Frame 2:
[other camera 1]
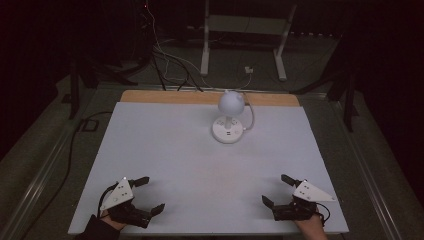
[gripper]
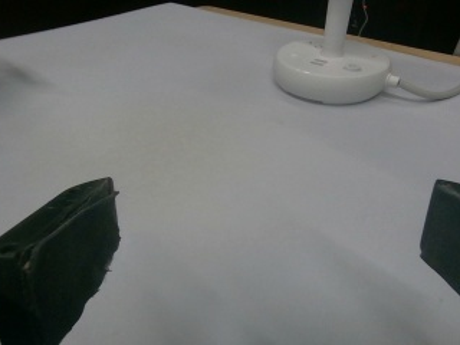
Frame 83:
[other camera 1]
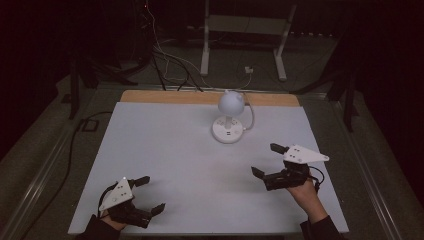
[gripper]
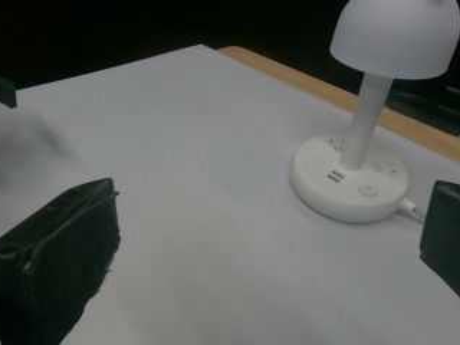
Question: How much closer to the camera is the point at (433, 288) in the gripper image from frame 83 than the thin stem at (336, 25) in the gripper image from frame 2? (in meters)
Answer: 0.045 m

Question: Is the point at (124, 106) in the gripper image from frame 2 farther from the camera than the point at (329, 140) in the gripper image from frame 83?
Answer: No

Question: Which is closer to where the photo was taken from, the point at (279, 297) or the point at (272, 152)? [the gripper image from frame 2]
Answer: The point at (279, 297)

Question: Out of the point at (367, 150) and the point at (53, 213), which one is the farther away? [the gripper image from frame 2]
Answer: The point at (367, 150)

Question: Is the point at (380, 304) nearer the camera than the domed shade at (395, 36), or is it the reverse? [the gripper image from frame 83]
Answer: The domed shade at (395, 36)

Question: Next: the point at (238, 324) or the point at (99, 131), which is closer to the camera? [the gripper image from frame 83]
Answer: The point at (238, 324)

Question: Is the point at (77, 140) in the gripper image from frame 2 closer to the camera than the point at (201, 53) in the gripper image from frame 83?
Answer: Yes

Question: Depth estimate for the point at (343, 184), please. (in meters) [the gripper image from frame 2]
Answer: 0.209 m

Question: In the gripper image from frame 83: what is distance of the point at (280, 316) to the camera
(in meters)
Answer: 0.228 m

